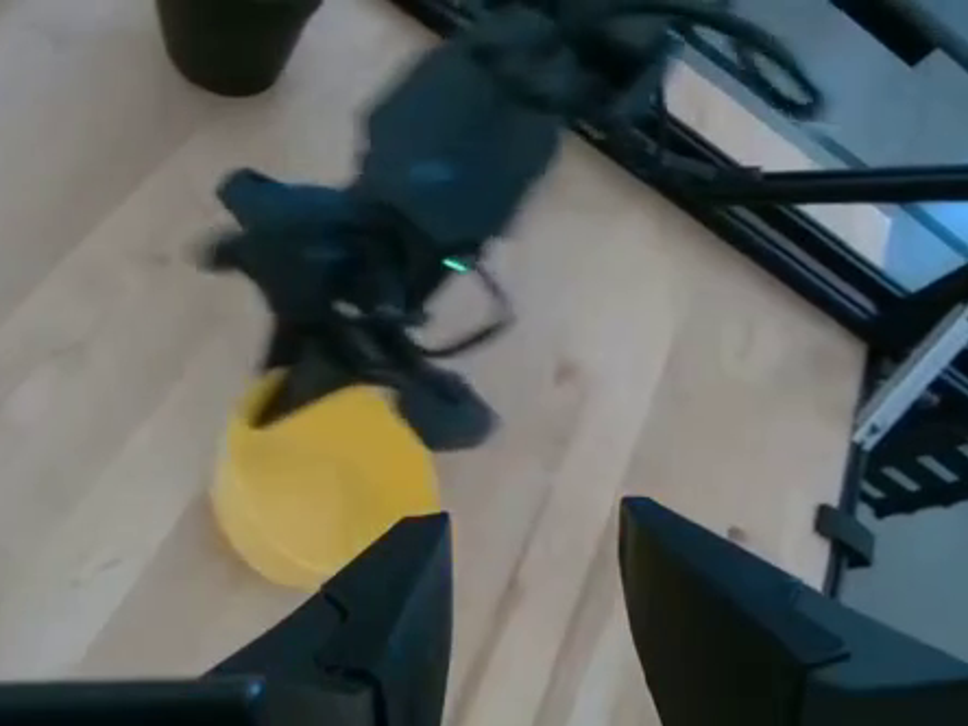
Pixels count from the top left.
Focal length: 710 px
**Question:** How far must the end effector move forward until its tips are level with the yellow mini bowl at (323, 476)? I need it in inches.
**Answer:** Roughly 10.1 inches

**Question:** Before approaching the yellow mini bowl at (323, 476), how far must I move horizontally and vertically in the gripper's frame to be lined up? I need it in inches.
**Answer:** Left 3.5 inches, then down 4.7 inches

